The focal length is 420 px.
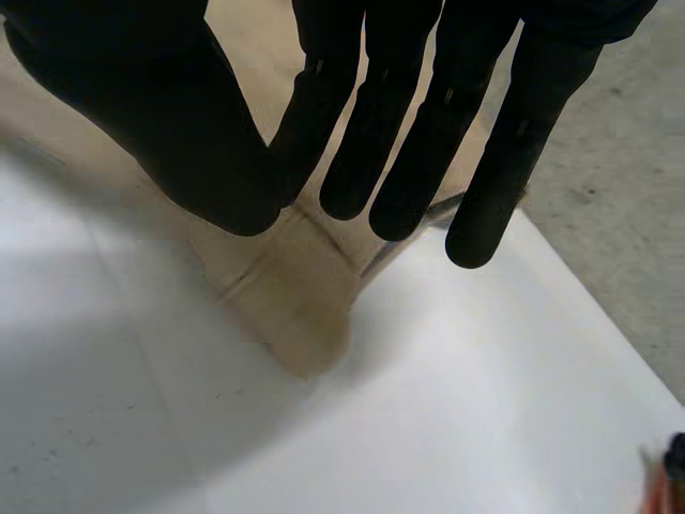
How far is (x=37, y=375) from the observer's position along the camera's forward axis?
0.103 metres

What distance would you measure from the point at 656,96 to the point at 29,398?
1.991 ft

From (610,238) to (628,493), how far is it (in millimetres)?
346

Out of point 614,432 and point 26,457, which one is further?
point 614,432

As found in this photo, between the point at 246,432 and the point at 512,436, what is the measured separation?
0.146m

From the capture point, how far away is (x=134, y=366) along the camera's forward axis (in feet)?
0.386

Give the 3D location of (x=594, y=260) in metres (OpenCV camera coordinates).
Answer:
(0.318, 0.009, 0.520)

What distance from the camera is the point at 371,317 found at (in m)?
0.194

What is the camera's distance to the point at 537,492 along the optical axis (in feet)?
0.638

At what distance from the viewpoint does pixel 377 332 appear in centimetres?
19.0

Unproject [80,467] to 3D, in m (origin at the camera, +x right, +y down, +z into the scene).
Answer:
(-0.060, 0.050, 0.098)

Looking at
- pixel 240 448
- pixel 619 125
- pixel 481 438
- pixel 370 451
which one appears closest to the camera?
pixel 240 448

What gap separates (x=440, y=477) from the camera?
0.162 meters

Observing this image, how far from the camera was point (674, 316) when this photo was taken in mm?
475

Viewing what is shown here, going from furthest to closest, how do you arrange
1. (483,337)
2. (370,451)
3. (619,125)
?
(619,125) > (483,337) > (370,451)

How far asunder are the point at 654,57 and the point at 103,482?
61.7 centimetres

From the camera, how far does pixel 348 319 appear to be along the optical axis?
0.181 metres

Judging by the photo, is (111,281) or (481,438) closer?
(111,281)

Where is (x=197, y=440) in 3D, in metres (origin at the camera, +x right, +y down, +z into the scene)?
(-0.038, 0.051, 0.114)

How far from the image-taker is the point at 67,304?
0.385 ft

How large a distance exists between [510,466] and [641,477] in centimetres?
14.8

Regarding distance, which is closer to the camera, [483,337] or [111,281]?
[111,281]
